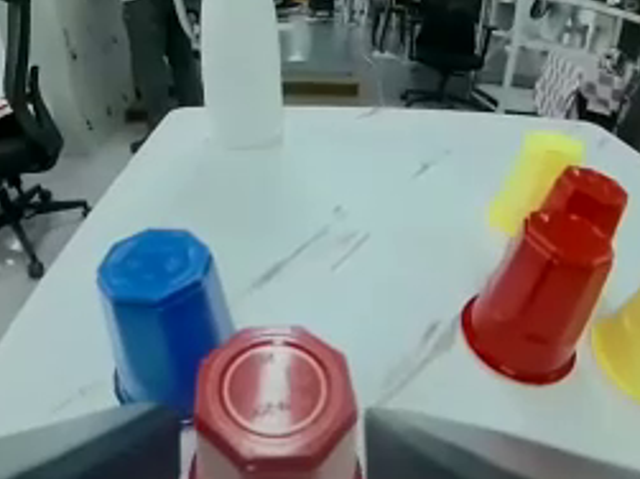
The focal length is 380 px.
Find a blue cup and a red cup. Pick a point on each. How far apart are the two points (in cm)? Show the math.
Blue cup: at (161, 312), depth ≈ 14.1 cm
Red cup: at (276, 442), depth ≈ 9.4 cm
Offset across the image ≈ 4.9 cm
Depth offset = 14.1 - 9.4 = 4.7 cm
Distance = sqrt(offset across the image^2 + depth offset^2) = sqrt(4.9^2 + 4.7^2) = 6.8 cm
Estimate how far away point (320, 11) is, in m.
4.547
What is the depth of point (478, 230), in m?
0.300
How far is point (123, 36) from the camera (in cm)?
266.3
